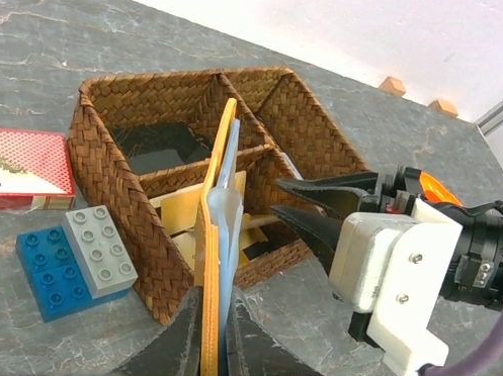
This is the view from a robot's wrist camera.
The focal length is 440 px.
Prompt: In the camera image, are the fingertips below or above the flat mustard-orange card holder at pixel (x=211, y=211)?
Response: below

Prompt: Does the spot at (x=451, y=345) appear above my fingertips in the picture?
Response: no

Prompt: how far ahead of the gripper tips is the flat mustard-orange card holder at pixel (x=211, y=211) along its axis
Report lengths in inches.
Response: 0.5 inches

